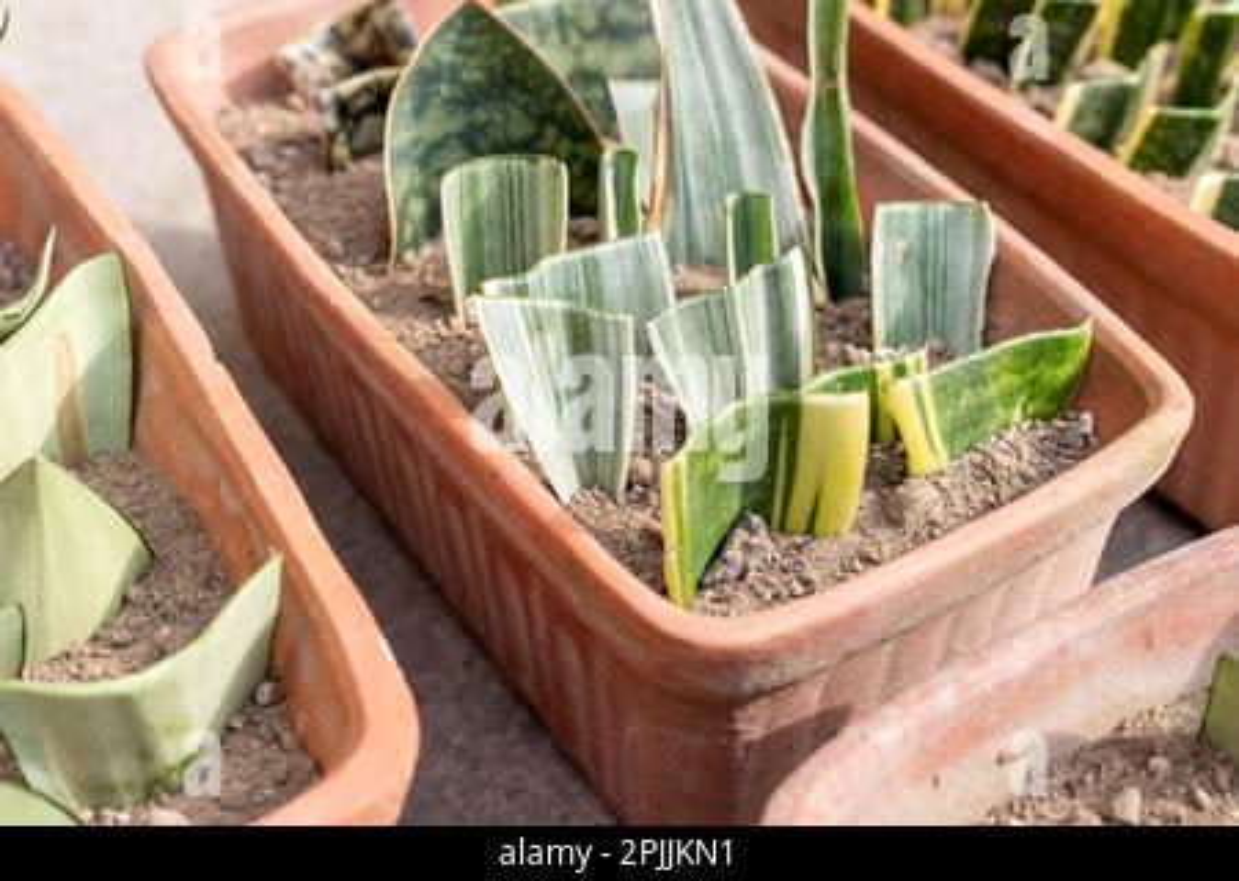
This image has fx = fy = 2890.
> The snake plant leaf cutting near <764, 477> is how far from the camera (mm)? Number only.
853
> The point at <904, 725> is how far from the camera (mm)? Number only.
768
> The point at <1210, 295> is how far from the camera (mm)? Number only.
963
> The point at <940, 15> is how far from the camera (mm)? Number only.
1148
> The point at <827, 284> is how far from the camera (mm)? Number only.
977
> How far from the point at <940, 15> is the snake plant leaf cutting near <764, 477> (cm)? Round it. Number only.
36
